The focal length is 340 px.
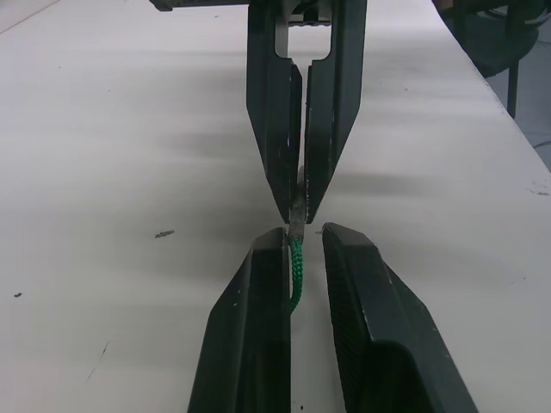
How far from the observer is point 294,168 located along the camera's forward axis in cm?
9.8

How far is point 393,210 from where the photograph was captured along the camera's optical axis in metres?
0.134

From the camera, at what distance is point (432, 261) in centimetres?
11.8

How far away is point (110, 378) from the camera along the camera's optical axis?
94 millimetres

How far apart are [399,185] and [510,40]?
1137 millimetres

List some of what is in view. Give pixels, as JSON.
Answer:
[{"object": "green cord", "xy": [296, 268]}]

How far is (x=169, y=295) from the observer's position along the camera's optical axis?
4.38 inches

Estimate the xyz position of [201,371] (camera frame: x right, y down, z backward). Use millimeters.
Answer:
(-13, 29, -59)

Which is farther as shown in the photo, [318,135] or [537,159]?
[537,159]

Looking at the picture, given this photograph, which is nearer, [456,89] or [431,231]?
[431,231]

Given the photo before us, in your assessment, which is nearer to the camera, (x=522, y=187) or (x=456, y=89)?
(x=522, y=187)

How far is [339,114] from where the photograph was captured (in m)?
0.095

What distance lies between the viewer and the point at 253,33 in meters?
0.098

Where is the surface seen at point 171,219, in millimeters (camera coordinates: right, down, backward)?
(-41, 6, -136)

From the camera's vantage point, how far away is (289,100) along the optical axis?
0.305ft

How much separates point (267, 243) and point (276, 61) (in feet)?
0.167
